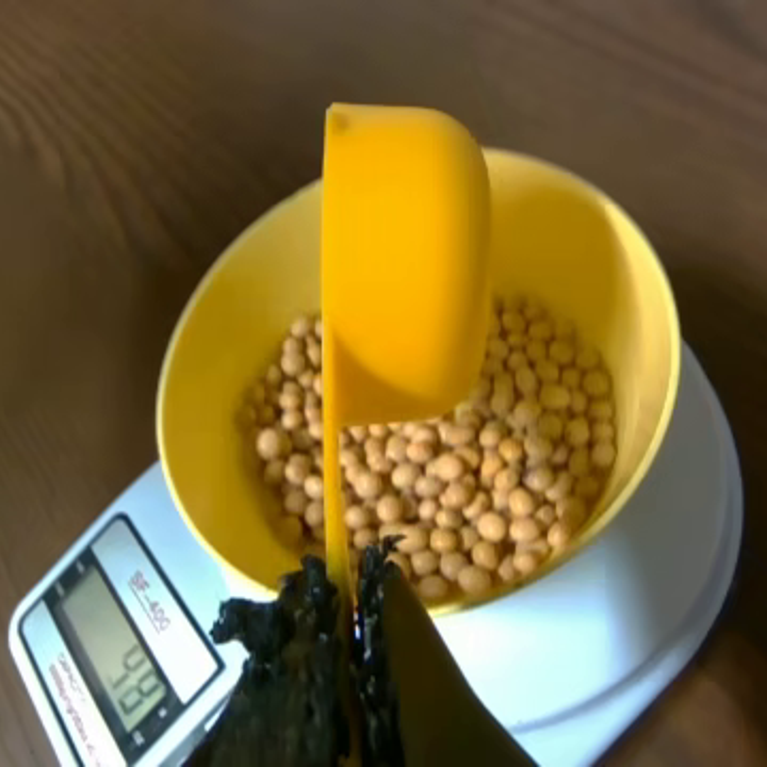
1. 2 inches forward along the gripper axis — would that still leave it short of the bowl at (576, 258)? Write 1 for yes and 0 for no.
1
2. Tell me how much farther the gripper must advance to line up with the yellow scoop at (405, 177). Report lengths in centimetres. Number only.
4.4
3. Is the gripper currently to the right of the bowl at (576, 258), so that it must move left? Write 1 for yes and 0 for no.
0
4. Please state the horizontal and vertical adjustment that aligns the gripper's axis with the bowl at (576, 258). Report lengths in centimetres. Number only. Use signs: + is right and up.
(6.0, 2.9)
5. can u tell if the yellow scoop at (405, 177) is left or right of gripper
right
